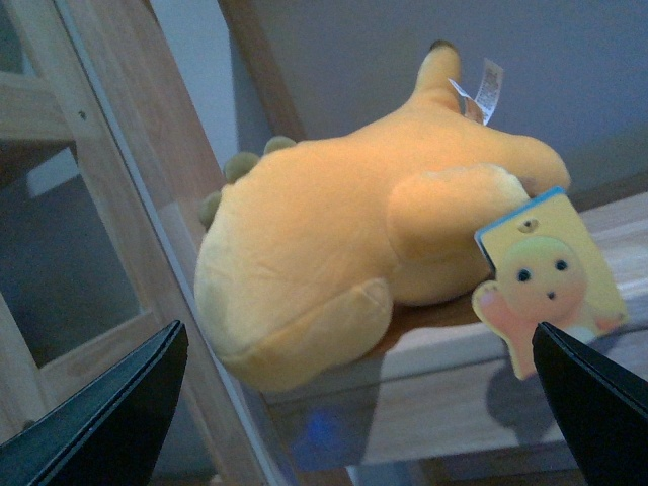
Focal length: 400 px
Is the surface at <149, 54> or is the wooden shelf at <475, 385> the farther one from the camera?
The surface at <149, 54>
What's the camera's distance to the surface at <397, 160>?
Approximately 20.0 cm
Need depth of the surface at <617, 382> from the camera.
Approximately 7.6 cm
